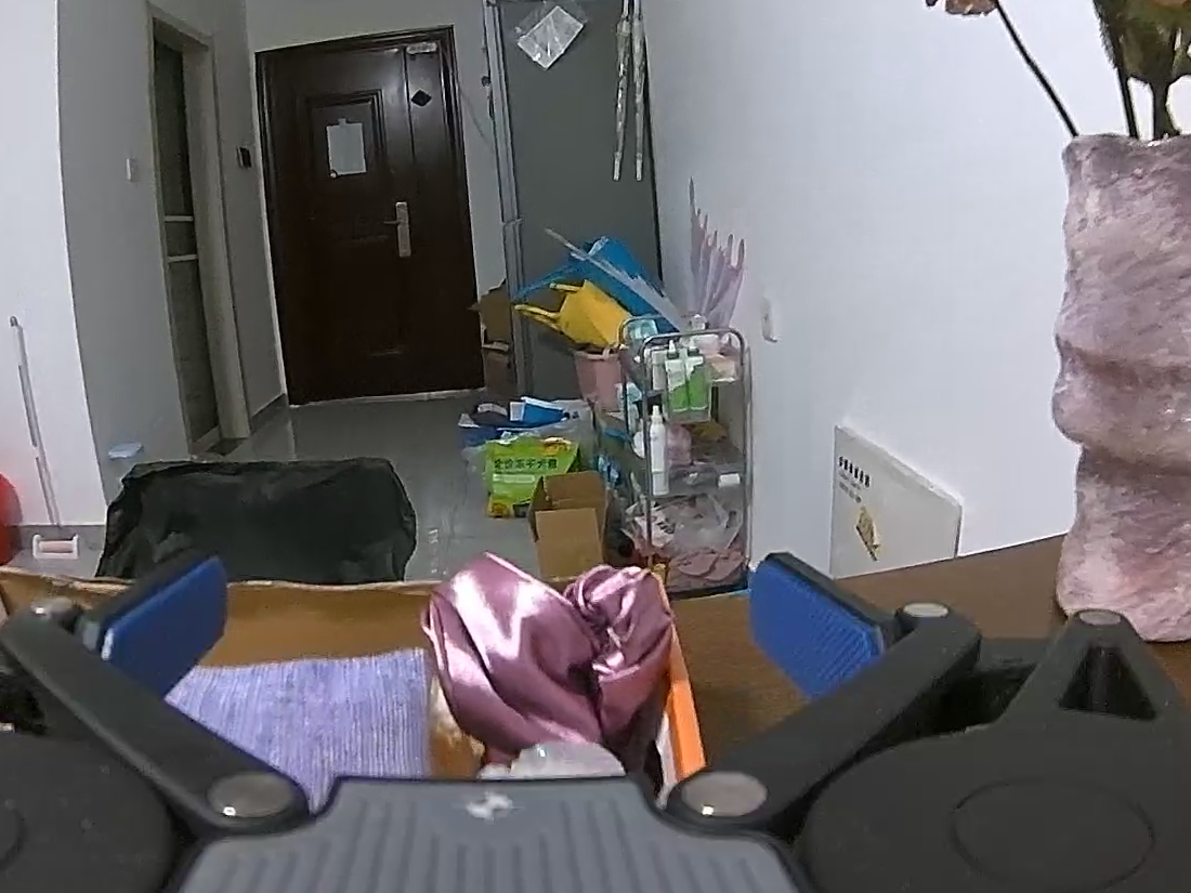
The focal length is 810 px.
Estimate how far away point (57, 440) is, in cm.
249.1
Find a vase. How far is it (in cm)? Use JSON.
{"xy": [1172, 332], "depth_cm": 25.2}
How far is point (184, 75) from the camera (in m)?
3.681
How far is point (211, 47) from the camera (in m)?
3.763
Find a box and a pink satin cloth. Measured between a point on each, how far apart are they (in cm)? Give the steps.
Box: pixel (571, 503), depth ≈ 206.7 cm
Pink satin cloth: pixel (534, 665), depth ≈ 22.1 cm
Gap across the image ≈ 32.6 cm
Depth gap = 206.7 - 22.1 = 184.6 cm
Total distance = √(gap across the image² + depth gap²) = √(32.6² + 184.6²) = 187.5 cm
